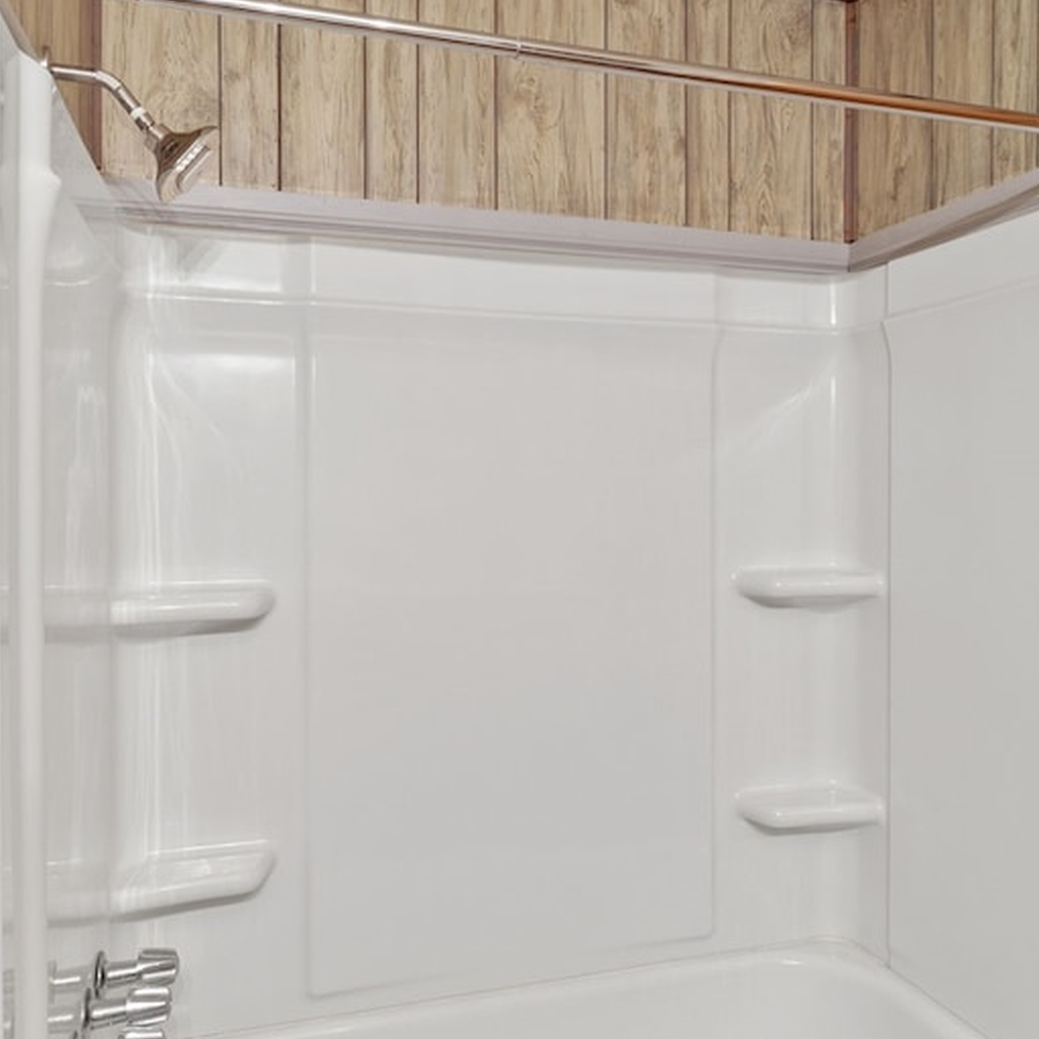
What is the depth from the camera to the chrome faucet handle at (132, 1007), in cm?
115.6
